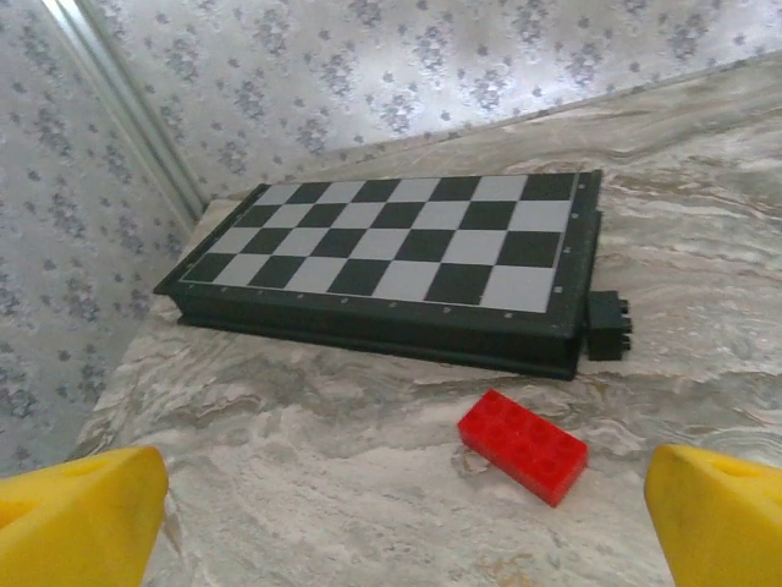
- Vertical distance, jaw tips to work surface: 170mm
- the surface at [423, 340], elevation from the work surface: 20mm
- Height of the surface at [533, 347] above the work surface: 28mm
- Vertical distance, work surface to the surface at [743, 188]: 0mm
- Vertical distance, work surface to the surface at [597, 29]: 69mm
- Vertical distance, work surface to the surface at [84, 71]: 189mm
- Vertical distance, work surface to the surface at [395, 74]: 80mm
